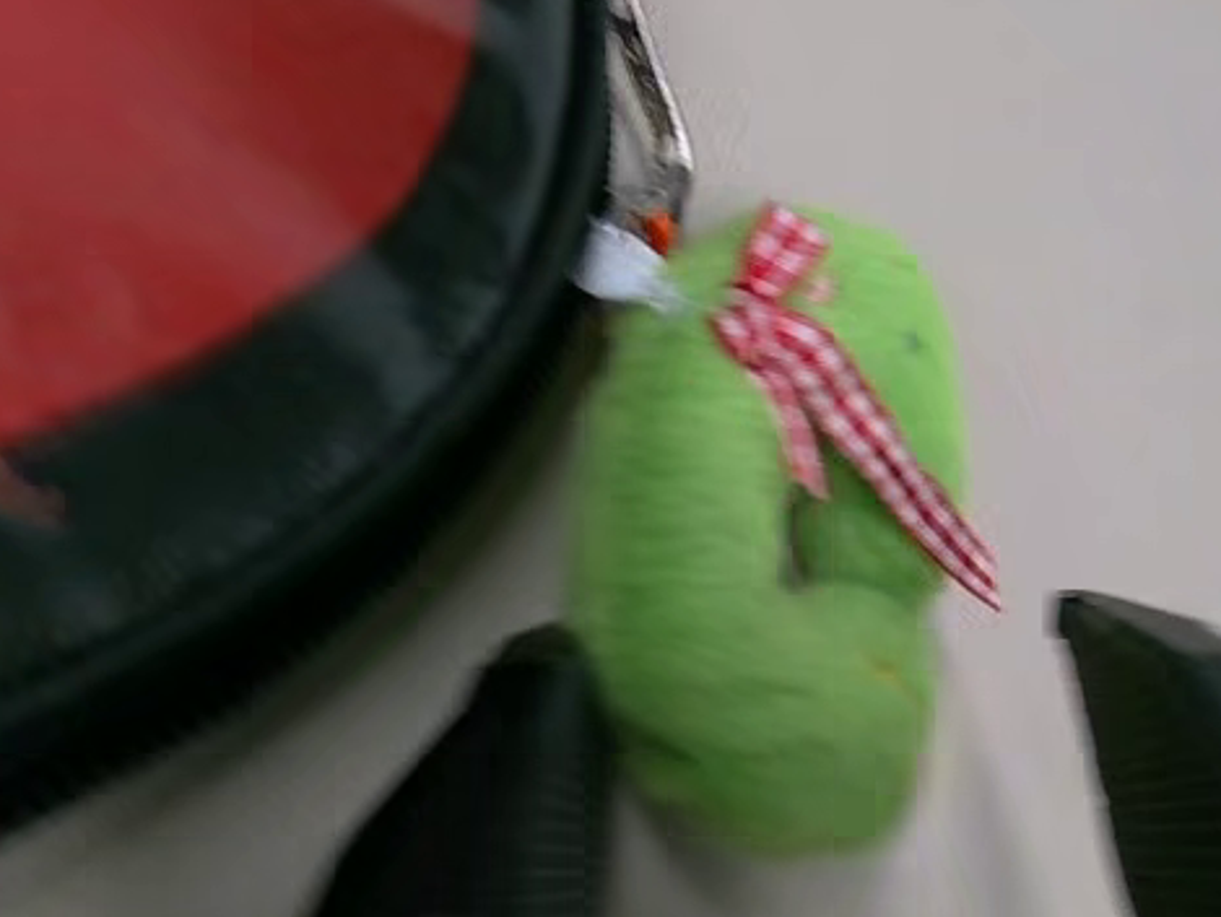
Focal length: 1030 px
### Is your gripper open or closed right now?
My gripper is open, with its two fingers spread apart.

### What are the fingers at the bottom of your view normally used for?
Gripping and picking things up.

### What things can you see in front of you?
I can see a soft green plush item with a red and white checked ribbon, a rounded red and black object with a metal piece beside it, and my two black gripper fingers.

### What's the depth of the small green plush charm at [767, 531] in this frame (cm)? Just the number.
9.3

### Whats the length of the small green plush charm at [767, 531]
In cm, please. Just the number.
6.7

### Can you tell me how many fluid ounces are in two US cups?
Two US cups hold 16 US fluid ounces.

